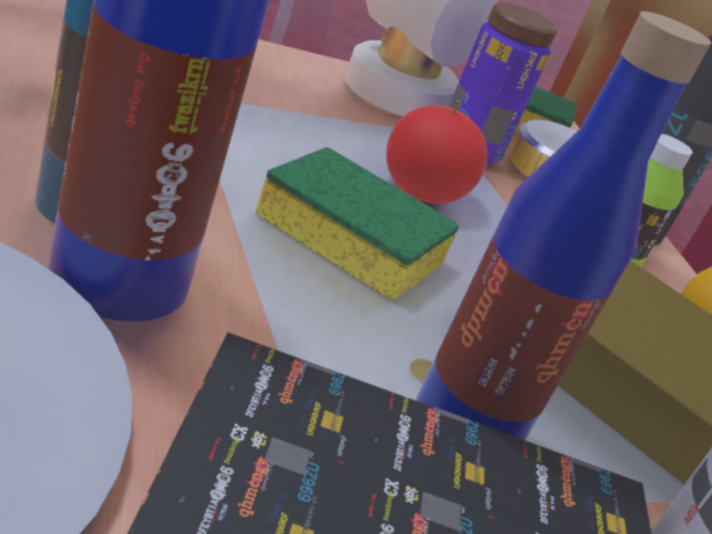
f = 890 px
Can you tell how far the bottle seen at (563,242) is from the camera? Use inches. 15
Depth difference? the jar seen at (504,73) vs. the spot at pixel (235,375). Use inches. 13
The sponge seen at (357,220) from the jar seen at (504,73), distance? Use inches. 10
From this vantage point, how far off is the sponge seen at (357,220)? Use inches. 22
how far away is the spot at pixel (176,7) from the camera in this shot
Use inches. 15
Let me know the depth of the spot at pixel (709,358). Use inches. 21
I'd like the distance from the camera to the spot at pixel (29,476). Use inches. 14
Depth to the spot at pixel (13,234), please. Use inches. 19
